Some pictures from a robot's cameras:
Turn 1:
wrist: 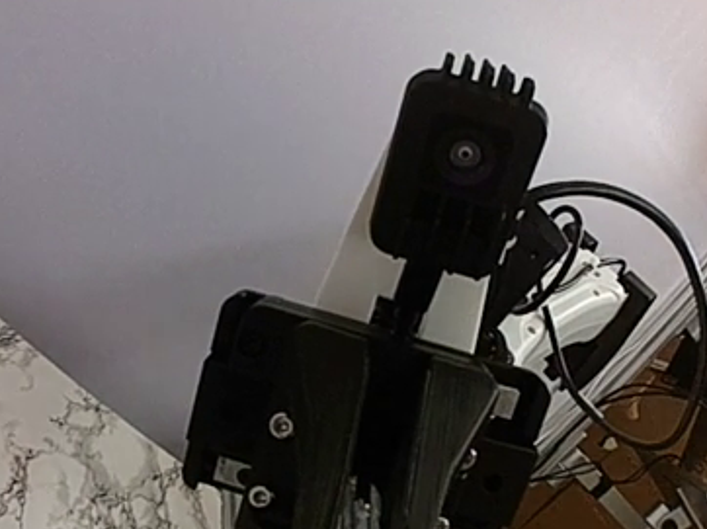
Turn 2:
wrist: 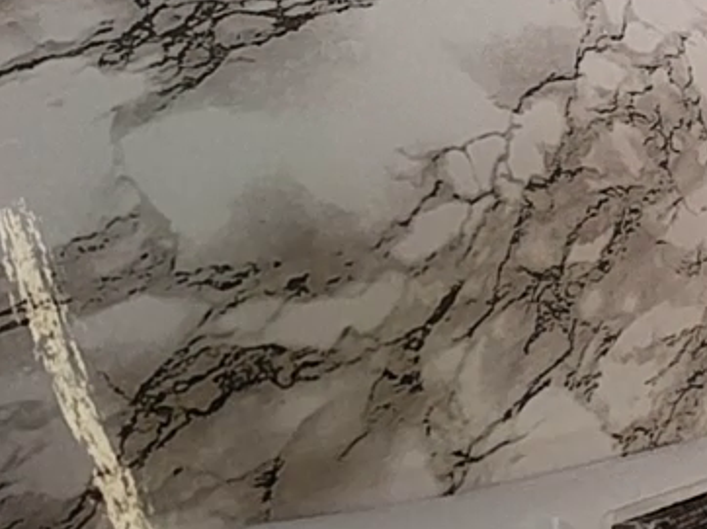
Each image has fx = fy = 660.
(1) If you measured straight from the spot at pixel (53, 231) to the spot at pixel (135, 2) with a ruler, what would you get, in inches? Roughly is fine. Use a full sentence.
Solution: The spot at pixel (135, 2) lies at a distance from the spot at pixel (53, 231) of about 2 inches.
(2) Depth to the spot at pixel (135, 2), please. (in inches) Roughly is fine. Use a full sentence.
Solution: Looking through the camera, the spot at pixel (135, 2) is about 5 inches away.
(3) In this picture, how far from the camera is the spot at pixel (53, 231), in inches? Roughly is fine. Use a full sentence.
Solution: From where the picture was taken, the spot at pixel (53, 231) is about 4 inches away.
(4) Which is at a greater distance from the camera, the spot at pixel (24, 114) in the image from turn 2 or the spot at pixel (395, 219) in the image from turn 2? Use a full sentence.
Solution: Checking the spot at pixel (24, 114) in the image from turn 2 against the spot at pixel (395, 219) in the image from turn 2, the farther from the camera turns out to be the spot at pixel (395, 219) in the image from turn 2.
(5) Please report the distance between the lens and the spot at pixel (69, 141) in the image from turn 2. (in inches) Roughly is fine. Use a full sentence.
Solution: From where the picture was taken, the spot at pixel (69, 141) in the image from turn 2 is about 4 inches away.
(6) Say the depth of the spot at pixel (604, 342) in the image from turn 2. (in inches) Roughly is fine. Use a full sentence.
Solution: The spot at pixel (604, 342) in the image from turn 2 is at a depth of 6 inches.
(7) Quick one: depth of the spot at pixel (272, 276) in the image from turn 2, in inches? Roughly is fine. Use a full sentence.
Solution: The camera sees the spot at pixel (272, 276) in the image from turn 2 at a depth of 5 inches.
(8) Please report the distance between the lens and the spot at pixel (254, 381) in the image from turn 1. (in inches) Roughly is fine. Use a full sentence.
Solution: Along the camera's viewing axis, the spot at pixel (254, 381) in the image from turn 1 is 7 inches out.
